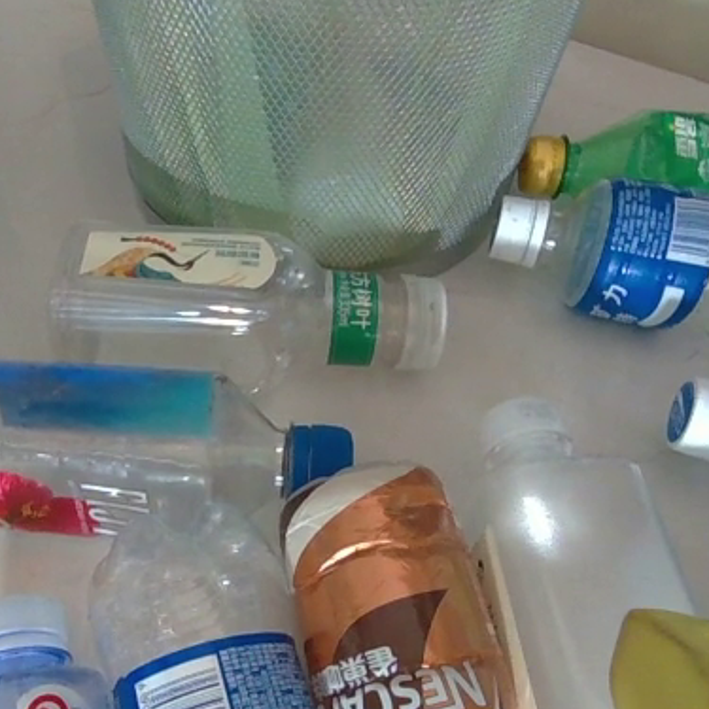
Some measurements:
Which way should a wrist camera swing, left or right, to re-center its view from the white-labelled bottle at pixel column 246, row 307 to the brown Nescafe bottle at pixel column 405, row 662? Right.
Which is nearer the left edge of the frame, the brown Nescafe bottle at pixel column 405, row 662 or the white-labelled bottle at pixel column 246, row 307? The white-labelled bottle.
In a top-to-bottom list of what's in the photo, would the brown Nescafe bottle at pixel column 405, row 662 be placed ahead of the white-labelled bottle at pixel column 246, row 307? No.
